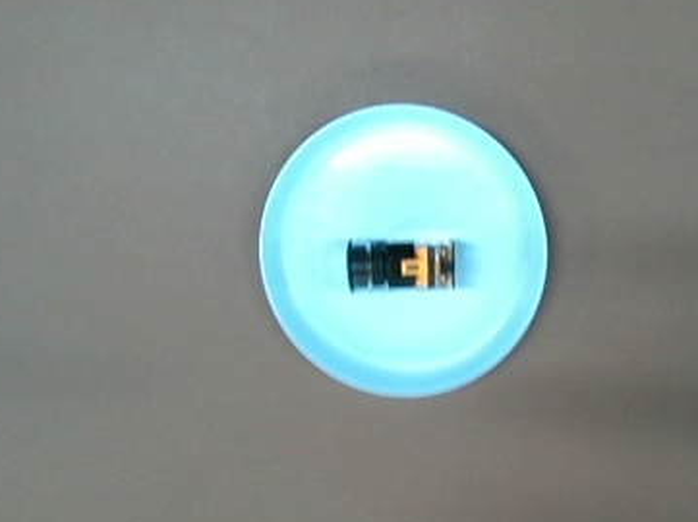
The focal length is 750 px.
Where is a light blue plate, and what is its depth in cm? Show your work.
Pixel: (420, 173)
Edges: (403, 105), (403, 395)
Apparent span = 395 − 105 = 290 px
Real span ≈ 18.6 cm
Depth = focal length × real span / apparent span = 750 × 18.6 / 290 = 48.1 cm
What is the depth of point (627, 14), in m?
0.447
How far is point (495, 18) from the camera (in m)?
0.455
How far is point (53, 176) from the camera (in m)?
0.504
